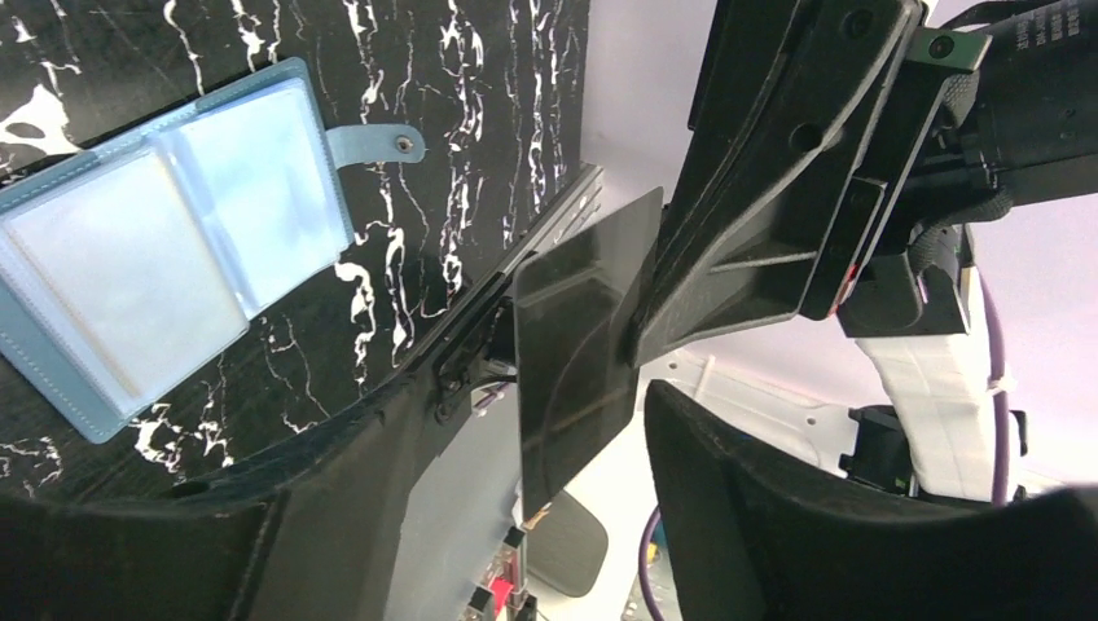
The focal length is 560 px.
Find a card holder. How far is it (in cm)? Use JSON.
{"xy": [166, 233], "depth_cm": 22.0}
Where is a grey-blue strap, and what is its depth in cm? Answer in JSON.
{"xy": [360, 142], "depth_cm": 31.7}
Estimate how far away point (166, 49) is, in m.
0.21
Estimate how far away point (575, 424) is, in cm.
14.9
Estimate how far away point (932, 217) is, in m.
0.24
